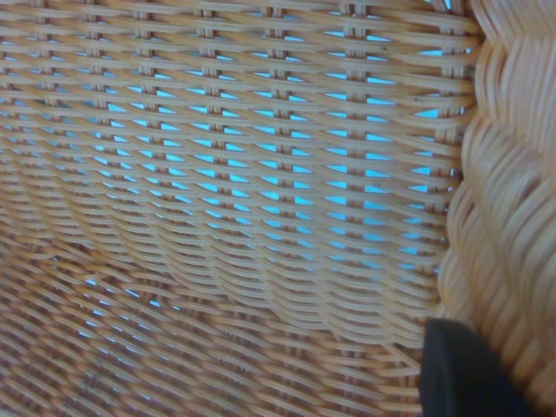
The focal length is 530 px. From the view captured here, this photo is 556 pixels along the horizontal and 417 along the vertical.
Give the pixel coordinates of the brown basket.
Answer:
(243, 191)

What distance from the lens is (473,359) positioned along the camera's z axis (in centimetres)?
9.9

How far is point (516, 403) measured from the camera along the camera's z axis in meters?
0.082

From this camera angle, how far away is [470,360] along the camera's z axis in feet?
0.321
